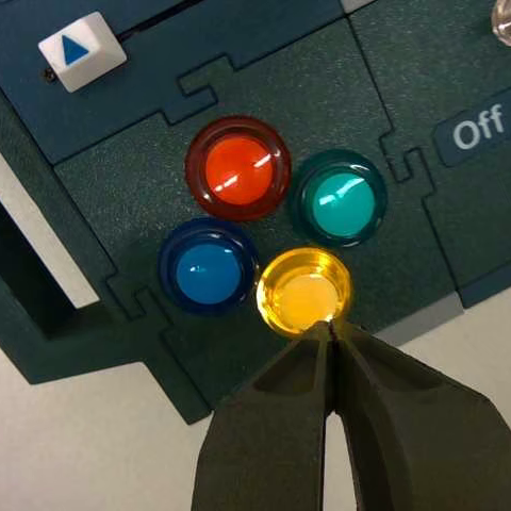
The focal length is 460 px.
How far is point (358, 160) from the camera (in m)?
0.147
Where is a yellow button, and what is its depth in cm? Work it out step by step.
Pixel: (303, 291)
Edges: (257, 308), (348, 272)
Size in the image = √((348 − 257)² + (308 − 272)²) = 98 px
Real size ≈ 3.3 cm
Depth = focal length × real size ÷ size in the image = 460 × 3.3 ÷ 98 = 15.5 cm
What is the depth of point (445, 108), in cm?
15.0
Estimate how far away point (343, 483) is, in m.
0.282
